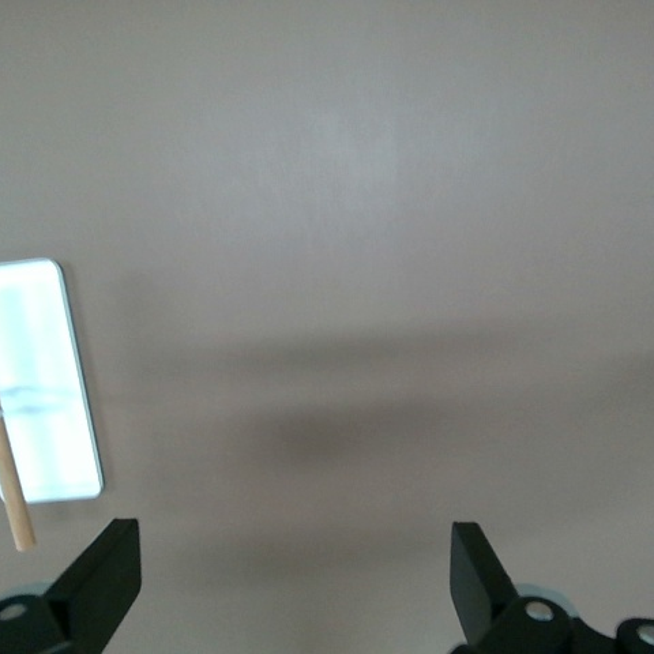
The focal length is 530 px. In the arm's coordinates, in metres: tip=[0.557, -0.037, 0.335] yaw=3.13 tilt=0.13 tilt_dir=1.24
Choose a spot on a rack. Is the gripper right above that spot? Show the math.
Rack: pixel (33, 380)
Going straight down, the gripper lands at: (335, 322)
Error right in the image ~ -0.296 m
Error up in the image ~ -0.052 m
Image right, in the arm's axes = (cos(yaw), sin(yaw)) = (cos(3.13), sin(3.13)) = (-1.000, 0.012)
Image up, in the arm's axes = (-sin(yaw), cos(yaw)) = (-0.012, -1.000)
Move = error right * image right + error up * image up = -0.296 * (-1.000, 0.012) + (-0.052) * (-0.012, -1.000) = (0.297, 0.048) m
Goal = tip + move = (0.557, -0.037) + (0.297, 0.048) = (0.854, 0.011) m
Distance to move = sqrt(0.297**2 + 0.048**2) = 0.301 m
Lined up (within 0.02 m)? 0.301 >= 0.02, so no
